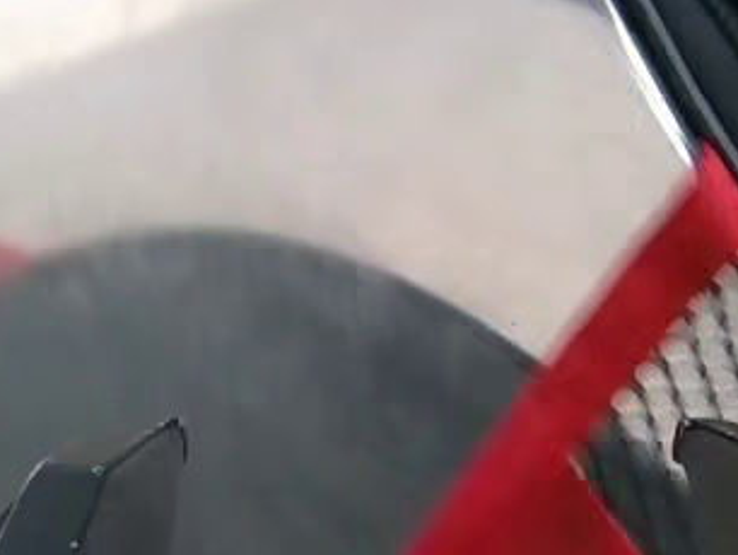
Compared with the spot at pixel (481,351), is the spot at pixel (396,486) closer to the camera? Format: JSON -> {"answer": true}
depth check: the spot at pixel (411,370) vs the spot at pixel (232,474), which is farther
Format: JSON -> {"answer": "spot at pixel (411,370)"}
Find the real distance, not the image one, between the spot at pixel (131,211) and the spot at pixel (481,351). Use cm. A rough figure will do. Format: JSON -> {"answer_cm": 13}
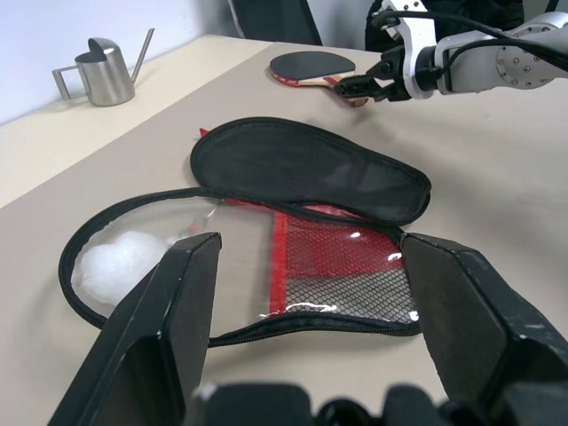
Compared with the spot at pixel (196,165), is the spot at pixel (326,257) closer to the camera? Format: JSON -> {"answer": true}
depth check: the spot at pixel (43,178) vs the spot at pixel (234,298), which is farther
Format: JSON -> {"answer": "spot at pixel (43,178)"}
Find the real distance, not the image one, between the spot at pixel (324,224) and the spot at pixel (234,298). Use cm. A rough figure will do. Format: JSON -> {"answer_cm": 10}
